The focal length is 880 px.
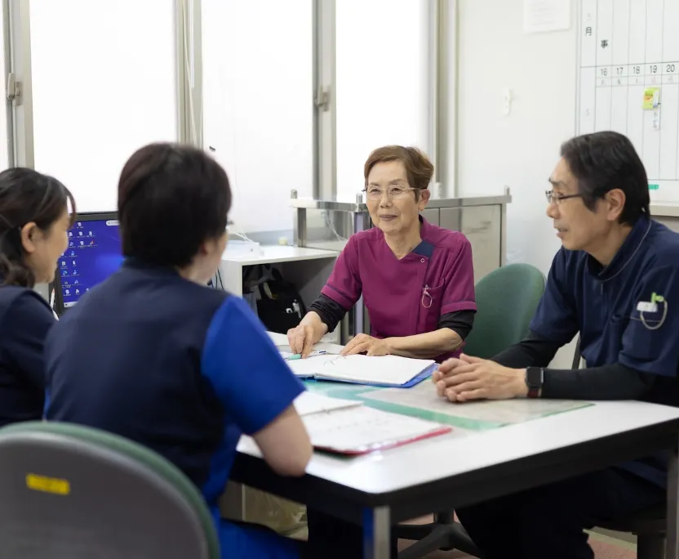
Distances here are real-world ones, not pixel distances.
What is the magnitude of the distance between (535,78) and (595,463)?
2.90 m

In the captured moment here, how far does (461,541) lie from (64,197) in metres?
1.57

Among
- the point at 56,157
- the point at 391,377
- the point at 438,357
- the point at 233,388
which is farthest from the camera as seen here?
the point at 56,157

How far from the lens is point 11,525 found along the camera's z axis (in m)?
1.14

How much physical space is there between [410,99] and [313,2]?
738 mm

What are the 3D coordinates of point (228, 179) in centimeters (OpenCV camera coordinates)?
(-17, -15, 137)

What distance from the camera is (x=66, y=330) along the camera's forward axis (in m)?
1.34

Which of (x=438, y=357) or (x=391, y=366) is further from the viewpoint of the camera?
(x=438, y=357)

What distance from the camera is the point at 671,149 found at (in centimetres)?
369

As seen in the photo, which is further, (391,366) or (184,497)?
(391,366)

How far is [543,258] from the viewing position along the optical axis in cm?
420

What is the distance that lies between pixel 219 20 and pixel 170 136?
1.78 ft

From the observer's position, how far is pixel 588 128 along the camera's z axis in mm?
3977

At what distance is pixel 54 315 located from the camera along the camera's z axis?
1.78 m

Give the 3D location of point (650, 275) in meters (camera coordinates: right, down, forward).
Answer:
(0.66, -0.01, 1.89)

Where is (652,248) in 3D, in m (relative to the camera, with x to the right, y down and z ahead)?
(0.68, -0.07, 1.93)

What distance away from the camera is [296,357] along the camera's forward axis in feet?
7.50

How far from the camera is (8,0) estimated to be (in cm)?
310

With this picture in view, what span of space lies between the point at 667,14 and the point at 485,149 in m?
1.08

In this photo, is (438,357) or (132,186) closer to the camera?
(132,186)

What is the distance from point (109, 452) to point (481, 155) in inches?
144

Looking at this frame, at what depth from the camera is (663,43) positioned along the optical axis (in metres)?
3.66

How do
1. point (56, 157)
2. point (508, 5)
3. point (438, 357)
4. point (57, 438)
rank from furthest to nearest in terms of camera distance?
point (508, 5), point (56, 157), point (438, 357), point (57, 438)
